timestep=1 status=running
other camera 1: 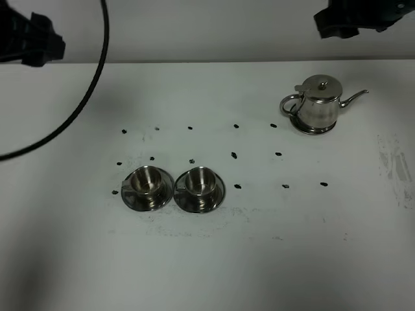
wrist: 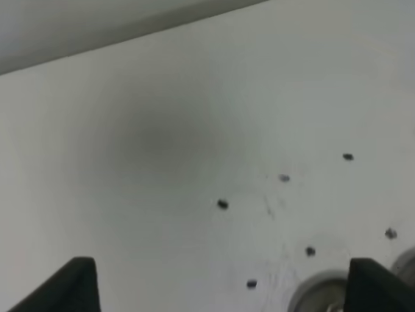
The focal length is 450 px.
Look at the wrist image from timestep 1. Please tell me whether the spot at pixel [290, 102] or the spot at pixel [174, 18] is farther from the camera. Probably the spot at pixel [174, 18].
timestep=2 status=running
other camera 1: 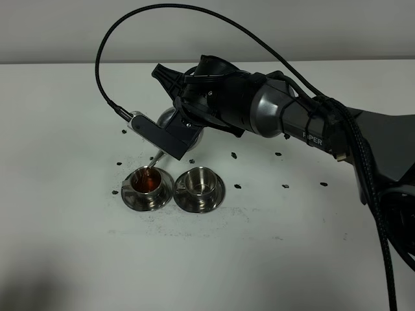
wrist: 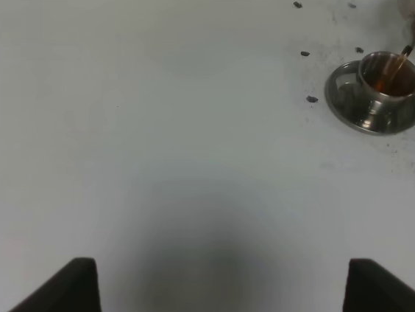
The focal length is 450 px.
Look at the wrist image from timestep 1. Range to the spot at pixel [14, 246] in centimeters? The depth is 43.8cm.
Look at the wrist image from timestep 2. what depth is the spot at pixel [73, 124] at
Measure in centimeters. Roughly 40.0cm.
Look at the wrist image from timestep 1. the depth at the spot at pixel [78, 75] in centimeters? I'd say 50.3cm.
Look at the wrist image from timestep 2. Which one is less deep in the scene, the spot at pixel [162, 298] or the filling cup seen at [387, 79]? The spot at pixel [162, 298] is closer.
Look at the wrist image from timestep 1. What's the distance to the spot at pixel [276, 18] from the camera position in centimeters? Somewhere near 52.3cm.
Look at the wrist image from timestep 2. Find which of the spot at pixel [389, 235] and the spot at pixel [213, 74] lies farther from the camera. I think the spot at pixel [213, 74].
